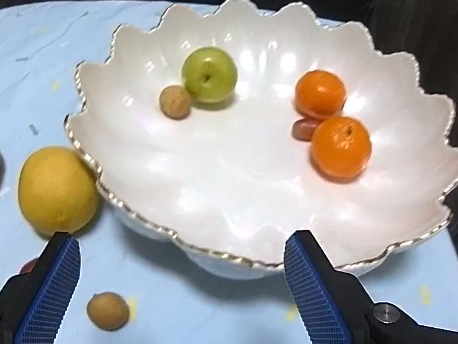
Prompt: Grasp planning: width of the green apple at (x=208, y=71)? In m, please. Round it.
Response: 0.04 metres

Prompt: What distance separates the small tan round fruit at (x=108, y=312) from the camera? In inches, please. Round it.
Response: 8 inches

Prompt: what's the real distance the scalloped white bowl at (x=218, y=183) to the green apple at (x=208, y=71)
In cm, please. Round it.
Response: 9 centimetres

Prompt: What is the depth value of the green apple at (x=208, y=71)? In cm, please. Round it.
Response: 31 centimetres

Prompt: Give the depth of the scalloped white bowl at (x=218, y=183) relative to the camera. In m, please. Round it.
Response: 0.27 metres

